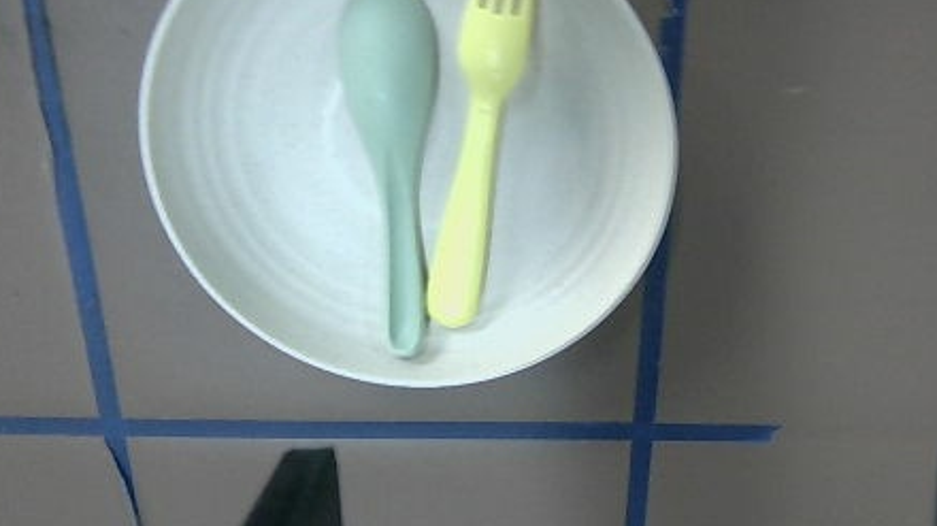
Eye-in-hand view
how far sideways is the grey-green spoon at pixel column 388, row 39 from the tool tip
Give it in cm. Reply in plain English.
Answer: The left/right gap between the gripper fingers and the grey-green spoon at pixel column 388, row 39 measures 8.1 cm to the left.
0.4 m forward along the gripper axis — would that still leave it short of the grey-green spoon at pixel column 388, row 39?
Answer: nope
